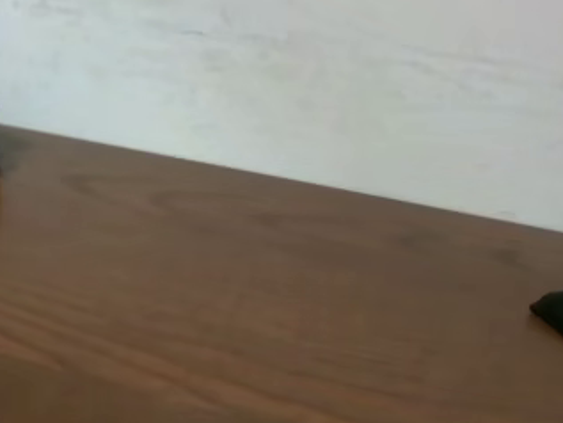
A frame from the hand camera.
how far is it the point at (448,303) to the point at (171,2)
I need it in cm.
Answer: 39.4 cm
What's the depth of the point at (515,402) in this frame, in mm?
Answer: 354 mm
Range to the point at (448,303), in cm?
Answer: 44.9 cm
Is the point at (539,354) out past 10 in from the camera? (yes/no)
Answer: yes
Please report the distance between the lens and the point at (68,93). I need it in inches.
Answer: 25.9 in
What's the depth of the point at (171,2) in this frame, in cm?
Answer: 58.8 cm
